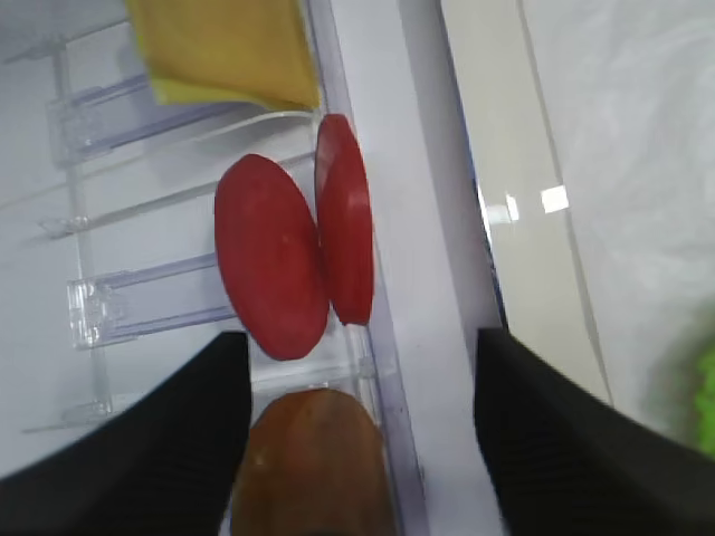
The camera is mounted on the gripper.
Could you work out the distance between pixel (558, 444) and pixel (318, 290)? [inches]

7.0

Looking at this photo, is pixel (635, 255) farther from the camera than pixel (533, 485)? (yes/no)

Yes

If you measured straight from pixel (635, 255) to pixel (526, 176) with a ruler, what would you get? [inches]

2.1

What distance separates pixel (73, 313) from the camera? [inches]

12.7

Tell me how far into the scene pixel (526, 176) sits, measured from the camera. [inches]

9.3

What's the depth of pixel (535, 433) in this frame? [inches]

3.3

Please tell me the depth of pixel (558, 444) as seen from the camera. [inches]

3.0

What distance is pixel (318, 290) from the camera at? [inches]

9.8

